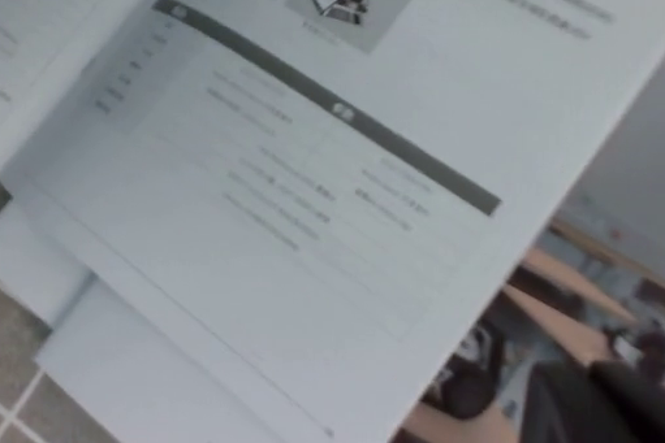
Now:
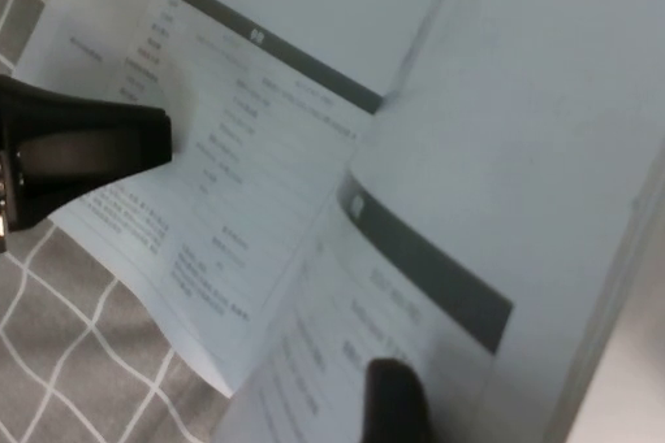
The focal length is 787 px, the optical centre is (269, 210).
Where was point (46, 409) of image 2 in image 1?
out of view
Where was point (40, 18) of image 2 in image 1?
out of view
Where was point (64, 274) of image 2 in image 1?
out of view
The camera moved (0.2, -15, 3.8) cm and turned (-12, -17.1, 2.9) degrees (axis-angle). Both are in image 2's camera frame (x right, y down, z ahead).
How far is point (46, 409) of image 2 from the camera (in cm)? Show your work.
In image 1: out of view, so can't triangulate
Estimated depth ≈ 38.4 cm
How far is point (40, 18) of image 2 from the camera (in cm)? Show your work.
In image 1: out of view, so can't triangulate
Estimated depth ≈ 38.9 cm
